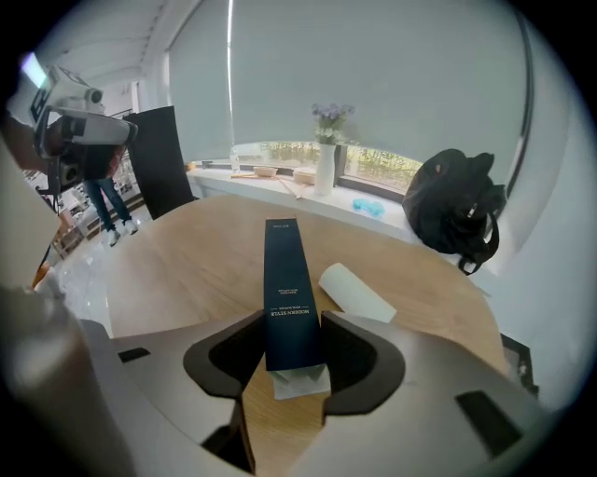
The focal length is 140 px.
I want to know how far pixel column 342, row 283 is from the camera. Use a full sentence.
The scene depth at pixel column 342, row 283 is 17.5 cm.
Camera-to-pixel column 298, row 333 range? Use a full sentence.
Looking through the camera, pixel column 298, row 333 is about 9.8 cm away.
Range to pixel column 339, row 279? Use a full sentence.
The z-distance from the camera to pixel column 339, row 279 is 18.1 cm.
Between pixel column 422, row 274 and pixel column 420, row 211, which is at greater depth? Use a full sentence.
Of the two, pixel column 422, row 274 and pixel column 420, row 211, the farther is pixel column 420, row 211.
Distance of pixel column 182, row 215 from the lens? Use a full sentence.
As far as I can tell, pixel column 182, row 215 is 38.1 cm from the camera.
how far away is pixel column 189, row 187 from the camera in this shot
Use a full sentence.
The picture puts pixel column 189, row 187 at a depth of 97.9 cm.
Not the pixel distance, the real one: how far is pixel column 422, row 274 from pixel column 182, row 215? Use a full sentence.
The 3D distance between pixel column 422, row 274 and pixel column 182, row 215 comes to 65.0 cm.
